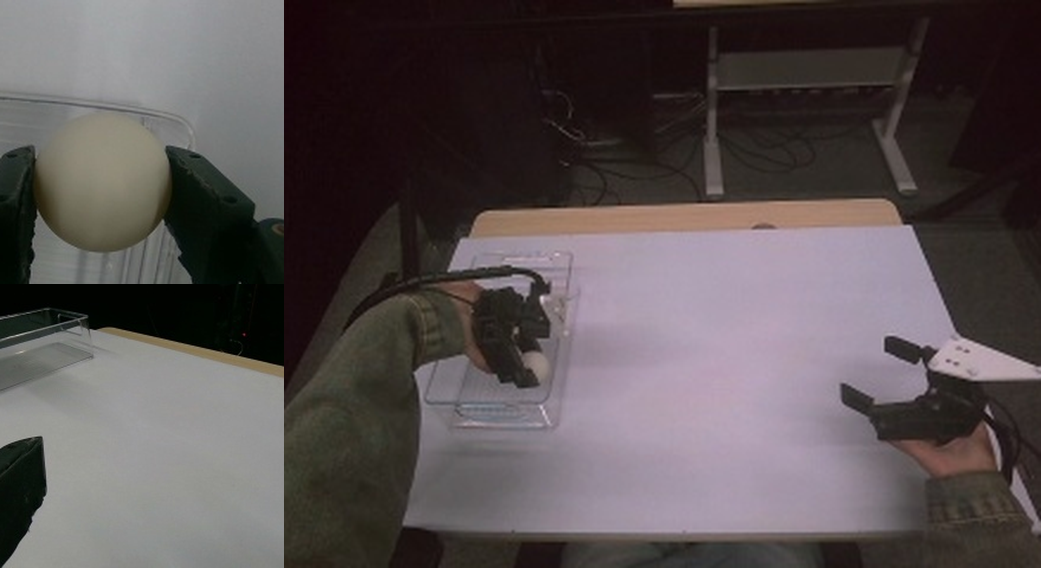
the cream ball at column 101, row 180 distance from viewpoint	7.7 centimetres
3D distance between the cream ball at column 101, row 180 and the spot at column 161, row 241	16.5 centimetres
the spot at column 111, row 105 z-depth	20.2 centimetres
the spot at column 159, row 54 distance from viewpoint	20.1 centimetres
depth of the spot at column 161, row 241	22.9 centimetres
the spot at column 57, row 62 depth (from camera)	19.2 centimetres
